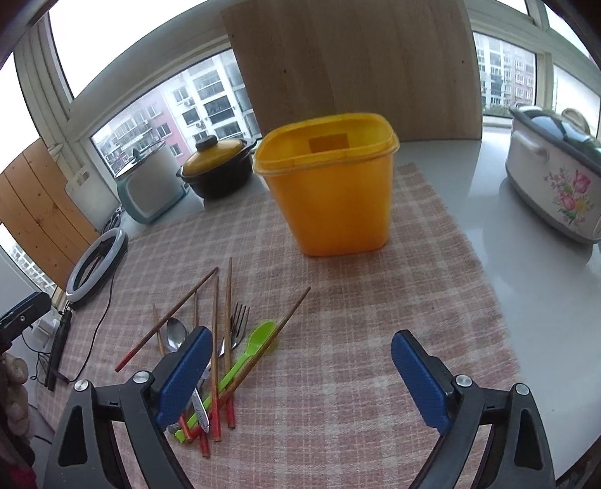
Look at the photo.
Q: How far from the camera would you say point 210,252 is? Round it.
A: Around 0.37m.
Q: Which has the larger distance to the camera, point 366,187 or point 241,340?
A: Point 241,340.
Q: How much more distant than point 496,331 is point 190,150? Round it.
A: Around 0.47m.
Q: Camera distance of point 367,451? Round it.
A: Around 0.14m.
